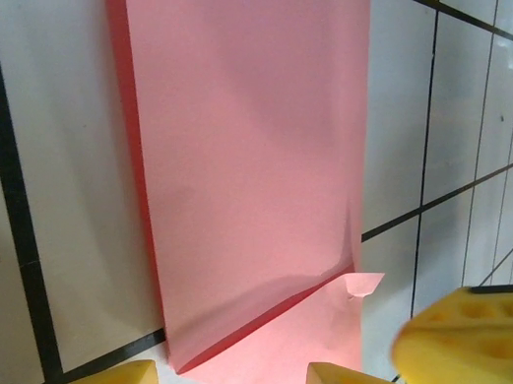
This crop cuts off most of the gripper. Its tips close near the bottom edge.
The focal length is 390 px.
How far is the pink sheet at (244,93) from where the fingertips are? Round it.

8 centimetres.

